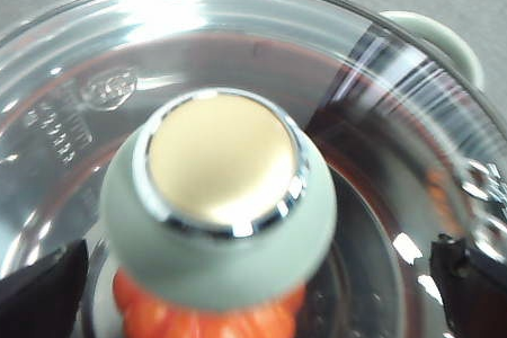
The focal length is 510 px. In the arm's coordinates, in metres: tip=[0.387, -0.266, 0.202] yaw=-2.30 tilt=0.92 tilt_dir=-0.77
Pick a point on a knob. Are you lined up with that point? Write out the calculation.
Knob: pixel (219, 185)
Where the gripper would land, going straight down: (258, 272)
Gap right in the picture ≈ -0.011 m
Gap up in the picture ≈ 0.017 m
Picture right, in the arm's axes = (cos(yaw), sin(yaw)) = (cos(-2.30), sin(-2.30)) = (-0.666, -0.746)
Picture up, in the arm's axes = (-sin(yaw), cos(yaw)) = (0.746, -0.666)
Move = gap right × picture right + gap up × picture up = -0.011 × (-0.666, -0.746) + 0.017 × (0.746, -0.666) = (0.020, -0.003) m
New position = tip + move = (0.387, -0.266) + (0.020, -0.003) = (0.407, -0.269) m
Length of the move = √(0.020² + (-0.003)²) = 0.02022 m
Lined up (within 0.02 m)? 0.02022 ≥ 0.02, so no
